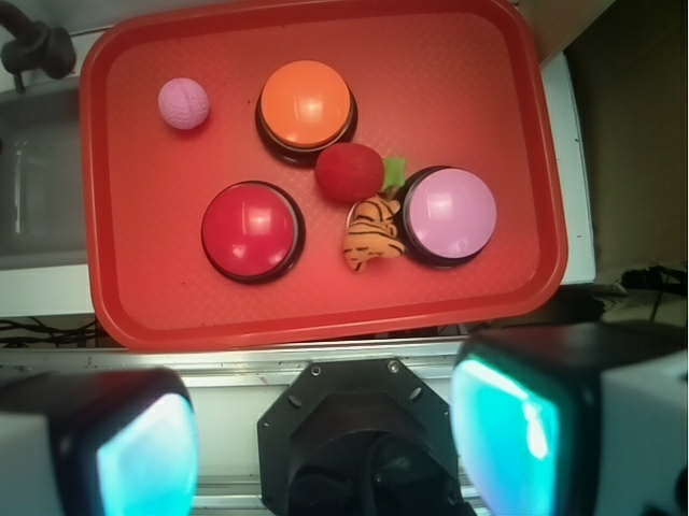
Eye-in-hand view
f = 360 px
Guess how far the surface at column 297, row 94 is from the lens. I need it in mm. 275 millimeters
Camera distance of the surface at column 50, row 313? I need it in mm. 316 millimeters
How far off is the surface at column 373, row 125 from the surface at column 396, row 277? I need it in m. 0.134 meters
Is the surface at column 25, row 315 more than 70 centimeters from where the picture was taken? No
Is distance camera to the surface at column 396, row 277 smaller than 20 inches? Yes
